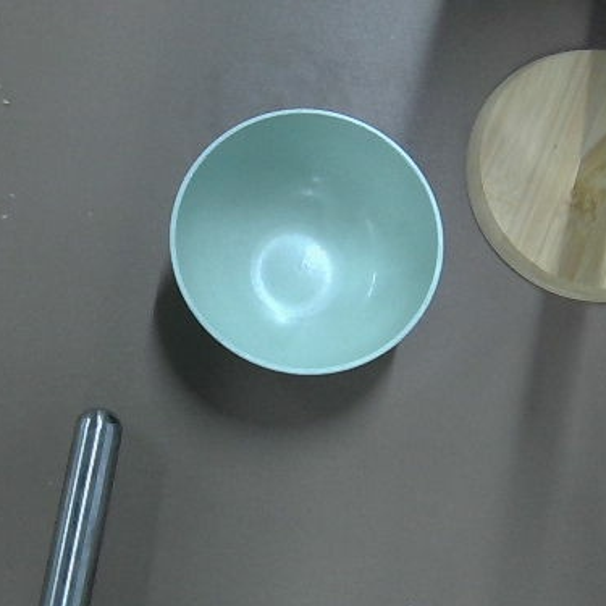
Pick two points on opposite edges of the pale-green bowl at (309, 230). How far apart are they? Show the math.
Physical size ≈ 13.3 cm
Edges: (170, 242), (443, 242)
Size in pixels = 443 − 170 = 273 px
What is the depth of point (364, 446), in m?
0.407
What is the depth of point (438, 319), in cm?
41.9
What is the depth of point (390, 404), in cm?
41.0
